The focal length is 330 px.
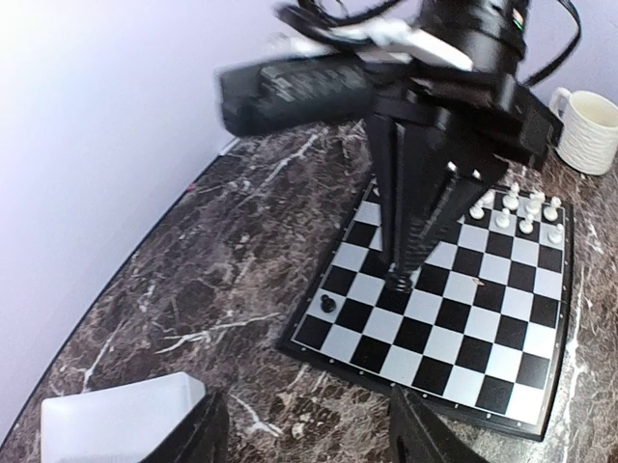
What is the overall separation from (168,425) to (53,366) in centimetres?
26.6

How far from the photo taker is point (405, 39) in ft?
0.31

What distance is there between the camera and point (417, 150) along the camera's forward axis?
0.13 m

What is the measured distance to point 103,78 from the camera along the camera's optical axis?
38.7 cm

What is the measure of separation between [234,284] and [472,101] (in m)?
0.35

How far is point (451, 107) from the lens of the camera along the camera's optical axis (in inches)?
4.96

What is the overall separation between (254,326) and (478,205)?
0.979ft

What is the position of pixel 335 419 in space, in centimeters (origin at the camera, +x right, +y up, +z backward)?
(3.3, -17.8, -28.2)

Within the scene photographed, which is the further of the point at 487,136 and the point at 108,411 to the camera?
the point at 108,411

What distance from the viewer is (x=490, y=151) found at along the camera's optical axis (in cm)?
13.6

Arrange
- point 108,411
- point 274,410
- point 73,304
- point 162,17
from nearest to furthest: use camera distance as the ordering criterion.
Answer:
1. point 274,410
2. point 108,411
3. point 162,17
4. point 73,304

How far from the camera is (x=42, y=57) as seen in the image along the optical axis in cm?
30.0

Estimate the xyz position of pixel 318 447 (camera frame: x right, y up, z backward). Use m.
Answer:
(0.016, -0.203, -0.269)

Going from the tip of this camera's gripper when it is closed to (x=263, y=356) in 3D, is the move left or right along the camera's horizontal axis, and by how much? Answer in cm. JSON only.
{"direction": "left", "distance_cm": 4.3}

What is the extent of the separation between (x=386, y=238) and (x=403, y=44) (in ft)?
0.34

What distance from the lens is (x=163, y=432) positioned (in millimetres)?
308

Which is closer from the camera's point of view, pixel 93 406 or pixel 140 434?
pixel 140 434

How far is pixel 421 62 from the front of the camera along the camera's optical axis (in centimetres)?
12.6

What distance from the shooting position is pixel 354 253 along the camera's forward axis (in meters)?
0.37

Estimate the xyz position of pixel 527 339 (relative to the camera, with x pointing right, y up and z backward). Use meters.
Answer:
(0.217, -0.102, -0.254)

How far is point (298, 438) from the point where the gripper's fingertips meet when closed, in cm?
23.6

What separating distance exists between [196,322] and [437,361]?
0.921ft

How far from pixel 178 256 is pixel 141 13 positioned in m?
0.38

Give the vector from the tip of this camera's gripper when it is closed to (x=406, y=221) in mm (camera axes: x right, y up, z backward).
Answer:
(47, 59, -60)

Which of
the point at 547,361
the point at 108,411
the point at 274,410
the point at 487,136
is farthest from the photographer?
the point at 108,411

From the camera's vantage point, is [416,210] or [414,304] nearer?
[416,210]

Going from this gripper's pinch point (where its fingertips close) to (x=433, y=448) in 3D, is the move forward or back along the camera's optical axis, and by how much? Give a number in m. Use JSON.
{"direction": "back", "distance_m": 0.034}
